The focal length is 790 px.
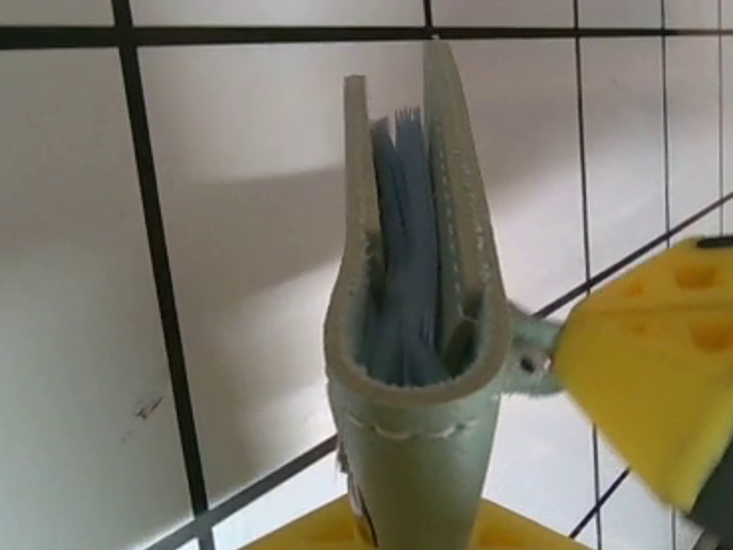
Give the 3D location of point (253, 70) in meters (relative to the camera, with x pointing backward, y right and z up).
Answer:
(-0.171, -0.025, 0.045)

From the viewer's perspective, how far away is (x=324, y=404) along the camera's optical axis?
0.20 meters

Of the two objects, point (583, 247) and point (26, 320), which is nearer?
point (26, 320)

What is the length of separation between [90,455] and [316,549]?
0.274ft

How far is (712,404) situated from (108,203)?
11.4 centimetres

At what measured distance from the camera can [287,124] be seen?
7.08 inches

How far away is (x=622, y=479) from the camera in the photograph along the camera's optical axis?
0.36m

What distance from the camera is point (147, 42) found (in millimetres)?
151

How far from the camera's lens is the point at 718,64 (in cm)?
44.4

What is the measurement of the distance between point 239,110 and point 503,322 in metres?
0.12

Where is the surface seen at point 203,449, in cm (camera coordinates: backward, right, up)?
(-16.8, -3.4, -3.7)

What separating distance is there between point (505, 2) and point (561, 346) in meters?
0.14

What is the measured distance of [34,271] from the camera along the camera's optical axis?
13.7 centimetres

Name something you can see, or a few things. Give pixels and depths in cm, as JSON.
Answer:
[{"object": "card holder", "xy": [412, 447], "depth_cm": 5.8}]

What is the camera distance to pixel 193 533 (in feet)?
0.55

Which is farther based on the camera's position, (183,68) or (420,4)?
(420,4)

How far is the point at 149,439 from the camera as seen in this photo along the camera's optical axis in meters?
0.16

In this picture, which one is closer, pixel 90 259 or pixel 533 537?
pixel 533 537
